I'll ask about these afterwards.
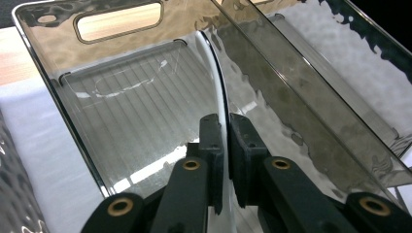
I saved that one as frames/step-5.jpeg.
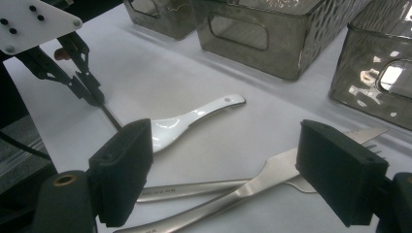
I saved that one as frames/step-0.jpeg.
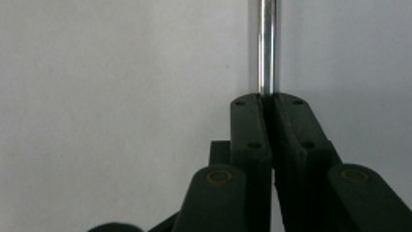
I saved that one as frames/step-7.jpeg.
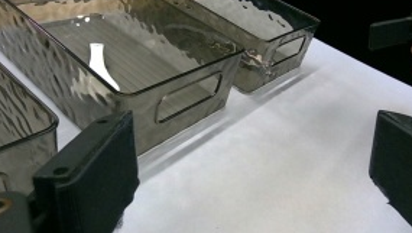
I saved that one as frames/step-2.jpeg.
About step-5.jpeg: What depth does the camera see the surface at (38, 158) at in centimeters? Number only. 17.1
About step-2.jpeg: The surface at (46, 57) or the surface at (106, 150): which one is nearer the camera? surface at (106, 150)
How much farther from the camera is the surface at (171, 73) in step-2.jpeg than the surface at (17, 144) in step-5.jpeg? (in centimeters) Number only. 22.0
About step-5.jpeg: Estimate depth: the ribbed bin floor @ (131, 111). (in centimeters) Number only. 20.8
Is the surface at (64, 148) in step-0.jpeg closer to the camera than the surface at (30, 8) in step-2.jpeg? Yes.
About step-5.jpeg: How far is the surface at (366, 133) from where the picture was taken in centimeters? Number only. 17.1
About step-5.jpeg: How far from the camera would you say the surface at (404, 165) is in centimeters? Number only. 16.1
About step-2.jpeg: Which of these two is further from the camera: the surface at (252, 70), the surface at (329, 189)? surface at (252, 70)
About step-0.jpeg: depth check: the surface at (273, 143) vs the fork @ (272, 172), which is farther surface at (273, 143)
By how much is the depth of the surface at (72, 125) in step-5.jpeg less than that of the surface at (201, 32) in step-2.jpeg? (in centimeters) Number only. 23.6
